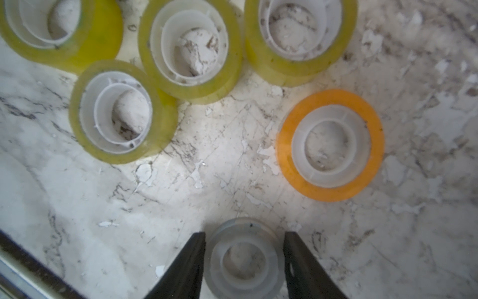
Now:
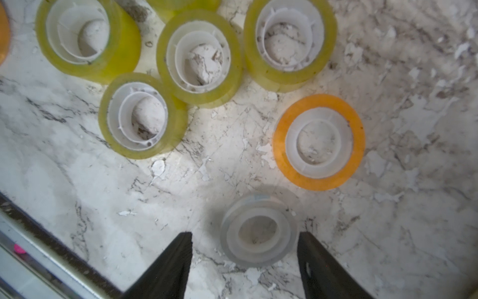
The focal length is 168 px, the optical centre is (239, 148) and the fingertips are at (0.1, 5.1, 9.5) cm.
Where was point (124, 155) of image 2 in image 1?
[100, 159]
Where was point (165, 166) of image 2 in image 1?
[152, 171]
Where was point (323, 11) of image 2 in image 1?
out of view
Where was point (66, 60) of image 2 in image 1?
[28, 44]
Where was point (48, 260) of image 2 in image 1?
[18, 277]
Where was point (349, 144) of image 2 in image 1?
[366, 149]
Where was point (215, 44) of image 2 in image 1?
[210, 29]
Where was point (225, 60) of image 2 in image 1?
[222, 47]
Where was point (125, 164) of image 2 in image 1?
[106, 168]
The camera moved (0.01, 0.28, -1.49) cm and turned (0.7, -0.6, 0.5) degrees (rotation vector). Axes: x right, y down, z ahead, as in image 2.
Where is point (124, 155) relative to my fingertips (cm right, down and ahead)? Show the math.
In image 1: (100, 159)
Lens distortion: small
With the camera's turn undone = (100, 159) rotated by (-0.7, 0.6, -0.5) degrees = (103, 162)
Shift in x = 103 - 124 = -21 px
Pixels from centre = 103 - 239 = -136 px
Depth = (focal length · move right - pixels from centre · move ahead) / shift = (168 · 0.01 - (-136) · (-1.49)) / (-21) = (1.68 - 202.64) / (-21) = -200.96 / (-21) = 9.6 cm
Right of the camera = (x - centre x) · depth / focal length = (124 - 239) · 9.6 / 168 = -6.6 cm
Down from the camera = (y - centre y) · depth / focal length = (155 - 148) · 9.6 / 168 = 0.4 cm
From the fingertips = (right, down, depth) - fingertips = (-6.6, 0.4, 9.6) - (0.1, 5.1, 9.5) = (-6.7, -4.7, 0.1) cm
Between the fingers? no
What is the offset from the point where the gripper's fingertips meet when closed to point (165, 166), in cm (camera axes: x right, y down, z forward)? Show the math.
In image 1: (152, 171)
Lens distortion: small
With the camera's turn undone = (152, 171) rotated by (-0.7, 0.6, -0.5) degrees = (154, 174)
Shift in x = 154 - 165 = -11 px
Pixels from centre = 154 - 239 = -85 px
Depth = (focal length · move right - pixels from centre · move ahead) / shift = (168 · 0.01 - (-85) · (-1.49)) / (-11) = (1.68 - 126.65) / (-11) = -124.97 / (-11) = 11.4 cm
Right of the camera = (x - centre x) · depth / focal length = (165 - 239) · 11.4 / 168 = -5.0 cm
Down from the camera = (y - centre y) · depth / focal length = (166 - 148) · 11.4 / 168 = 1.2 cm
From the fingertips = (right, down, depth) - fingertips = (-5.0, 1.2, 11.4) - (0.1, 5.1, 9.5) = (-5.1, -3.9, 1.9) cm
Between the fingers? no
